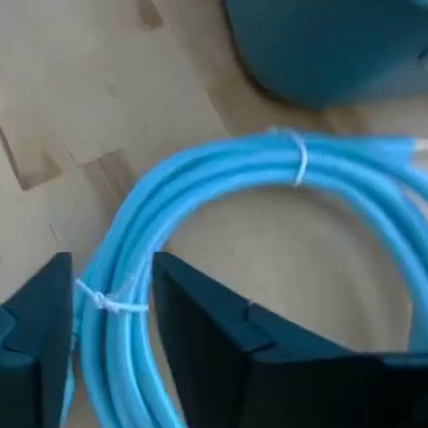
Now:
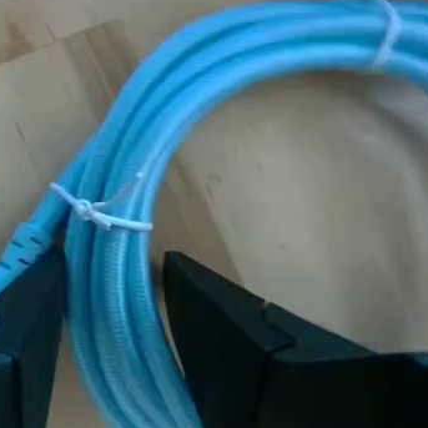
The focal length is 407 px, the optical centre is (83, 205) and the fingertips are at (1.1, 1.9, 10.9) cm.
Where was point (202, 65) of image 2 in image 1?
[185, 184]
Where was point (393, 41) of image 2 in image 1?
[305, 165]
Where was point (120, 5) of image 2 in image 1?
[122, 141]
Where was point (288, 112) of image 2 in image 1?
[249, 217]
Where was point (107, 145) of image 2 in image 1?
[115, 244]
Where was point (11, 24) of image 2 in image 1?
[46, 154]
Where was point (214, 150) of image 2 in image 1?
[197, 244]
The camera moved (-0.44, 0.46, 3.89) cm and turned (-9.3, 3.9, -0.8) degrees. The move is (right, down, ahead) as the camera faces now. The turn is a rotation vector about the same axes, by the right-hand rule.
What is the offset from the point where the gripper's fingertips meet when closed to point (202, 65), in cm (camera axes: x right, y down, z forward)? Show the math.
Same point in image 1: (185, 184)
Lens distortion: small
Without the rotation = (185, 184) rotated by (9.3, -3.9, 0.8) degrees = (159, 119)
Shift in y = 119 - 65 = 54 px
Pixels from centre = 119 - 205 = -86 px
Depth = (focal length · move down - pixels from centre · move ahead) / shift = (407 · 0.46 - (-86) · 3.89) / 54 = (187.22 - (-334.54)) / 54 = 521.76 / 54 = 9.7 cm
Right of the camera = (x - centre x) · depth / focal length = (202 - 83) · 9.7 / 407 = 2.8 cm
Down from the camera = (y - centre y) · depth / focal length = (65 - 205) · 9.7 / 407 = -3.3 cm
Offset = (right, down, depth) - fingertips = (2.8, -3.3, 9.7) - (1.1, 1.9, 10.9) = (1.7, -5.2, -1.2) cm
Between the fingers? no
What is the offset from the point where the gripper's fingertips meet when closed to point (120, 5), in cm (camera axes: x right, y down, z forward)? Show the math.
Same point in image 1: (122, 141)
Lens distortion: small
Without the rotation = (122, 141) rotated by (9.3, -3.9, 0.8) degrees = (97, 72)
Shift in y = 72 - 5 = 67 px
Pixels from centre = 72 - 205 = -133 px
Depth = (focal length · move down - pixels from centre · move ahead) / shift = (407 · 0.46 - (-133) · 3.89) / 67 = (187.22 - (-517.37)) / 67 = 704.59 / 67 = 10.5 cm
Right of the camera = (x - centre x) · depth / focal length = (120 - 83) · 10.5 / 407 = 1.0 cm
Down from the camera = (y - centre y) · depth / focal length = (5 - 205) · 10.5 / 407 = -5.2 cm
Offset = (right, down, depth) - fingertips = (1.0, -5.2, 10.5) - (1.1, 1.9, 10.9) = (-0.1, -7.1, -0.4) cm
Between the fingers? no
